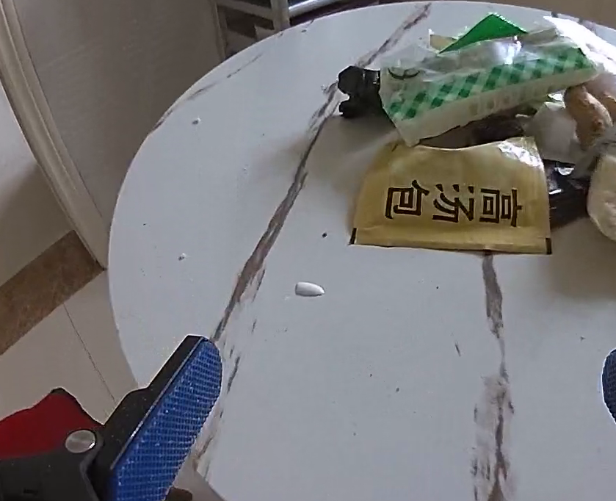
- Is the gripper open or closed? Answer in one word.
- Open
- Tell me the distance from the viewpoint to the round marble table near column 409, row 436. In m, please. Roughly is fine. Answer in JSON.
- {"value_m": 0.23}
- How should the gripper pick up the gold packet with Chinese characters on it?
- Pinch it gently by an edge and lift slowly, since it is thin and may slip.
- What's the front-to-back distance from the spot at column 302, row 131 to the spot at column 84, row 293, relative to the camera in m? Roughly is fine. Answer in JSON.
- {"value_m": 0.91}
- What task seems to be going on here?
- Clearing litter off a table
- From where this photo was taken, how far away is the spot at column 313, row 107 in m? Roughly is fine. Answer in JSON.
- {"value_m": 0.45}
